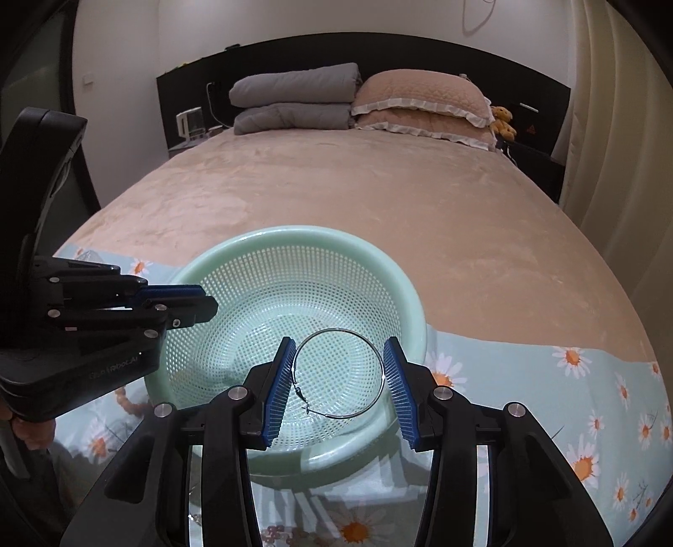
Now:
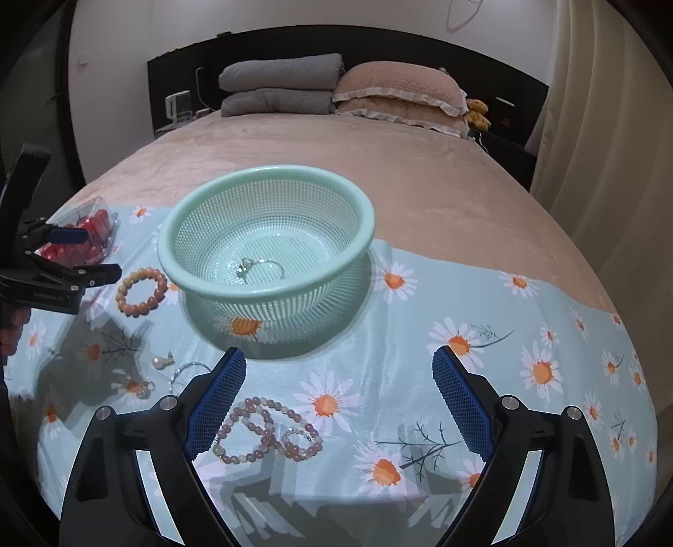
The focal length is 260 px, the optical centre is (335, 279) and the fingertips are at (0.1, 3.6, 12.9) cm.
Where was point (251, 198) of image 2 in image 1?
[264, 267]
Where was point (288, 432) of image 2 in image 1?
out of view
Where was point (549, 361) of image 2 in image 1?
[591, 455]
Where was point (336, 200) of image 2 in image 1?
[370, 279]
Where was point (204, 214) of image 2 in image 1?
[209, 286]
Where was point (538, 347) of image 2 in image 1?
[583, 441]
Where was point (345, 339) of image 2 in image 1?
[379, 468]
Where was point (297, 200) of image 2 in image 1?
[319, 271]
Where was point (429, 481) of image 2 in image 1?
out of view
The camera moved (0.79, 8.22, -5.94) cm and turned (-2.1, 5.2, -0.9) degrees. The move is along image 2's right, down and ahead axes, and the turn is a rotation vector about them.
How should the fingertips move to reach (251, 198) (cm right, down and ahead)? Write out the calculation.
Match in image 1: (264, 267)
Lens distortion: too large to triangulate
Depth ≈ 30.5 cm
Right of the camera ≈ -10.7 cm
Down from the camera ≈ -10.3 cm
Offset = (right, down, depth) − fingertips = (-10.7, -10.3, 30.5) − (0.1, 3.6, 12.9) = (-10.8, -13.9, 17.6) cm
Would the fingertips close on that exact spot? no
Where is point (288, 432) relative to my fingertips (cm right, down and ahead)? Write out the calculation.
Match in image 1: out of view, so can't triangulate
Depth ≈ 16.6 cm
Right of the camera ≈ -3.5 cm
Down from the camera ≈ 11.3 cm
Offset = (right, down, depth) − fingertips = (-3.5, 11.3, 16.6) − (0.1, 3.6, 12.9) = (-3.6, 7.7, 3.7) cm
Would the fingertips close on that exact spot? no
